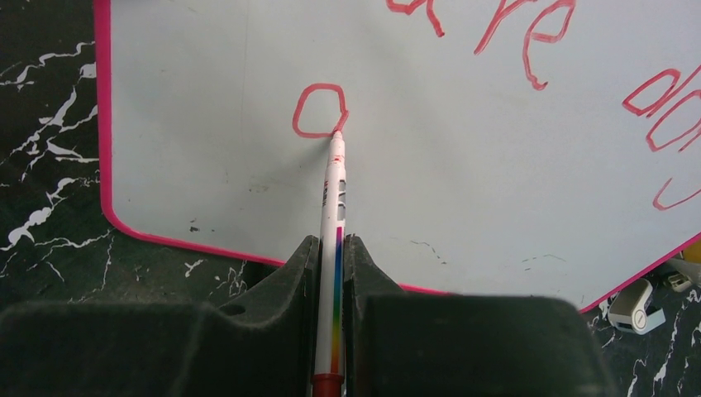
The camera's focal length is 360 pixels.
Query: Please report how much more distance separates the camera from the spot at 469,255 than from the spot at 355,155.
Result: about 2.7 inches
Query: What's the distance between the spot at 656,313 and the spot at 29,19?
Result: about 25.7 inches
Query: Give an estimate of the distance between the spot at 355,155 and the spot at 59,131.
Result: about 8.3 inches
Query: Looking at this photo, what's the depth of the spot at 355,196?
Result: about 8.9 inches
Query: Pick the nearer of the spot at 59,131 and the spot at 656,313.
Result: the spot at 59,131
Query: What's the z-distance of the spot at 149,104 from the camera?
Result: about 6.9 inches
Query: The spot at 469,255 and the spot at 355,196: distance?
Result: about 4.4 inches
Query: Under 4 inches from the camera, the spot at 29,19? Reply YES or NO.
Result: NO
